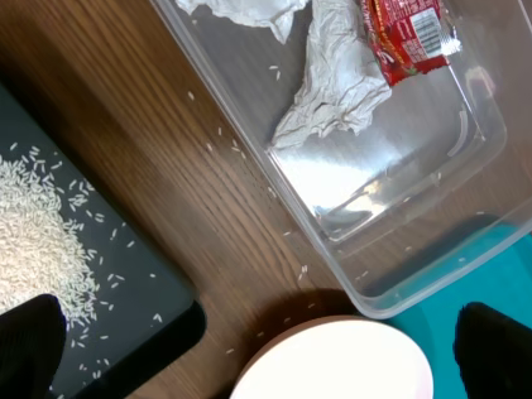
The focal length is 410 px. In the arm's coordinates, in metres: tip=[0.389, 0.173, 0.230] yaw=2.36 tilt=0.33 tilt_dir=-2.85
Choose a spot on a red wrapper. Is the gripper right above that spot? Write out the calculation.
Red wrapper: at (410, 32)
Going straight down, the gripper lands at: (213, 165)
Gap right in the image ≈ 0.135 m
Gap up in the image ≈ 0.098 m
Image right, in the arm's axes = (cos(yaw), sin(yaw)) = (cos(2.36), sin(2.36)) = (-0.710, 0.704)
Image up, in the arm's axes = (-sin(yaw), cos(yaw)) = (-0.704, -0.710)
Move = gap right × image right + gap up × image up = 0.135 × (-0.710, 0.704) + 0.098 × (-0.704, -0.710) = (-0.165, 0.025) m
Goal = tip + move = (0.389, 0.173) + (-0.165, 0.025) = (0.224, 0.198) m
Length of the move = √((-0.165)² + 0.025²) = 0.167 m
Lined up (within 0.02 m)? 0.167 ≥ 0.02, so no
